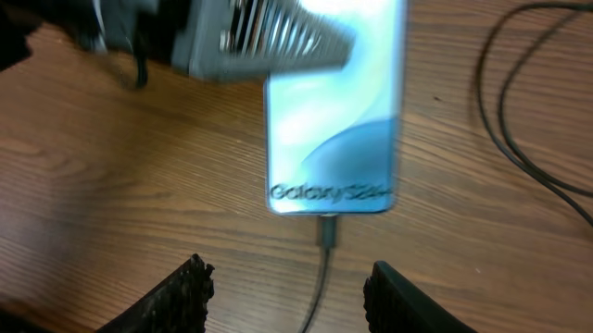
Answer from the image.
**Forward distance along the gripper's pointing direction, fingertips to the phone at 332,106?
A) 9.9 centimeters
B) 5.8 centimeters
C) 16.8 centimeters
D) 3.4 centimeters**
A

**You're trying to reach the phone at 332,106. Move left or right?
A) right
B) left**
A

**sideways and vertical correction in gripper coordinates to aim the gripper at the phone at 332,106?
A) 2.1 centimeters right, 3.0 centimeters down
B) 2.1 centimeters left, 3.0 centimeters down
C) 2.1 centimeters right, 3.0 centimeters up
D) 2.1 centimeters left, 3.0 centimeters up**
C

